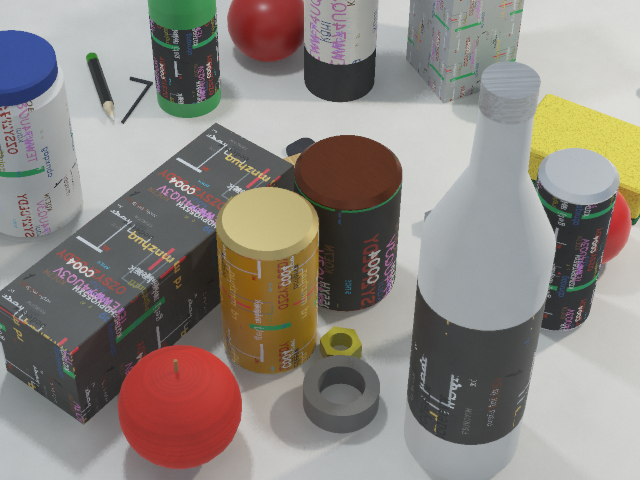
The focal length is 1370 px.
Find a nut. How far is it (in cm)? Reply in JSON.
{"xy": [340, 339], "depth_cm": 95.6}
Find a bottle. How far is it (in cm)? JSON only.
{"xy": [481, 293], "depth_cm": 75.3}
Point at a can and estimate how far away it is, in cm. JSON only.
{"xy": [578, 229], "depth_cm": 89.2}
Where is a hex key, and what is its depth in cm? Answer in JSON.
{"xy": [139, 98], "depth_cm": 114.0}
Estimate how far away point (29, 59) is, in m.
0.950
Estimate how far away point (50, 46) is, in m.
0.961
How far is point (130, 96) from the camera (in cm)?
114.6
